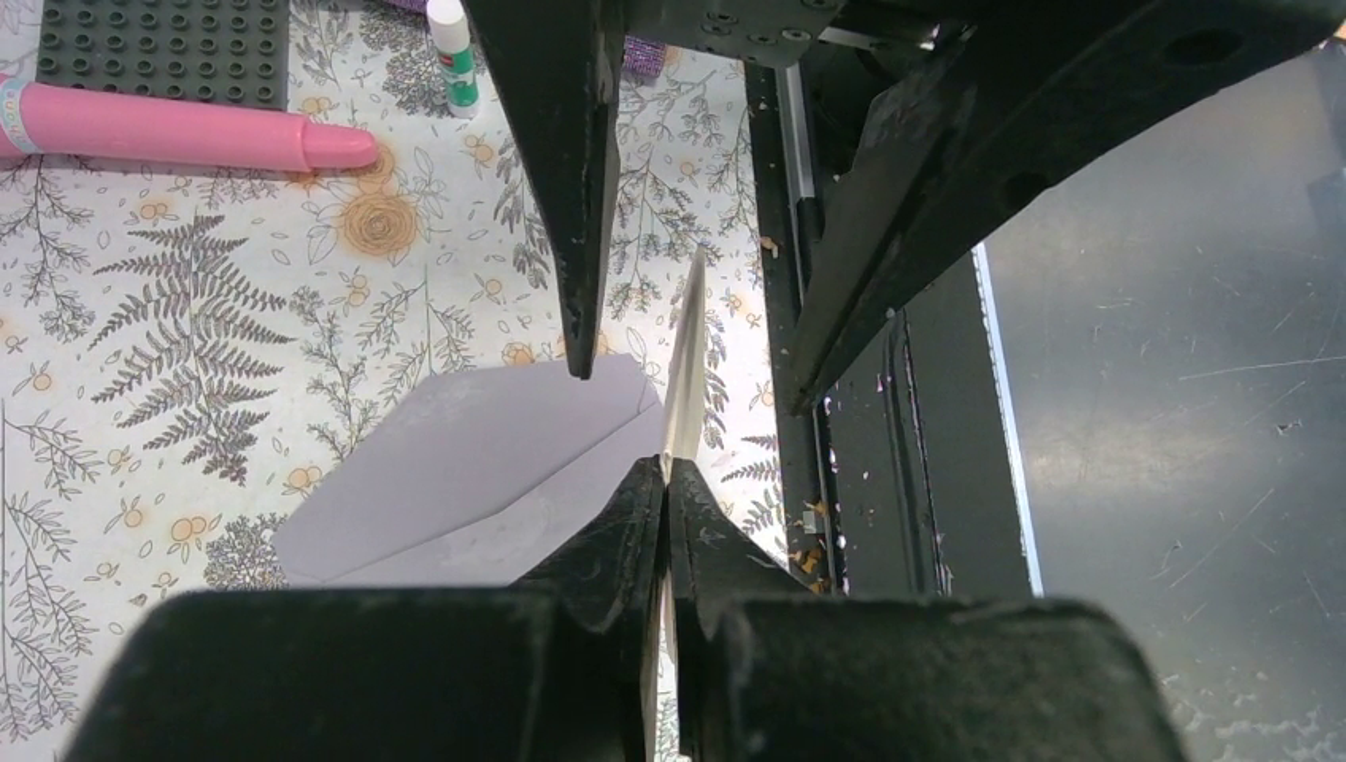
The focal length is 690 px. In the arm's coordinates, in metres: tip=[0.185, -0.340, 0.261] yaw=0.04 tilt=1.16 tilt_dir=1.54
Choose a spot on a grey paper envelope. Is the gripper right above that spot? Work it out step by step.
Grey paper envelope: at (488, 432)
Where the gripper would land: (603, 543)
Offset right in the picture: about -0.067 m
Offset up in the picture: about 0.060 m
Picture right, in the arm's axes = (cos(yaw), sin(yaw)) = (cos(0.04), sin(0.04)) = (0.999, 0.040)
Picture up, in the arm's axes = (-sin(yaw), cos(yaw)) = (-0.040, 0.999)
Move = offset right * picture right + offset up * picture up = -0.067 * (0.999, 0.040) + 0.060 * (-0.040, 0.999) = (-0.069, 0.057) m
Goal = tip + move = (0.185, -0.340) + (-0.069, 0.057) = (0.116, -0.283) m
Length of the move = sqrt((-0.069)^2 + 0.057^2) = 0.089 m
Lined up (within 0.02 m)? 0.089 >= 0.02, so no
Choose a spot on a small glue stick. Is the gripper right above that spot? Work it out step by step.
Small glue stick: at (451, 35)
Where the gripper would land: (603, 543)
Offset right in the picture: about -0.095 m
Offset up in the picture: about 0.258 m
Picture right, in the arm's axes = (cos(yaw), sin(yaw)) = (cos(0.04), sin(0.04)) = (0.999, 0.040)
Picture up, in the arm's axes = (-sin(yaw), cos(yaw)) = (-0.040, 0.999)
Move = offset right * picture right + offset up * picture up = -0.095 * (0.999, 0.040) + 0.258 * (-0.040, 0.999) = (-0.105, 0.254) m
Goal = tip + move = (0.185, -0.340) + (-0.105, 0.254) = (0.080, -0.086) m
Length of the move = sqrt((-0.105)^2 + 0.254^2) = 0.275 m
Lined up (within 0.02 m)? 0.275 >= 0.02, so no
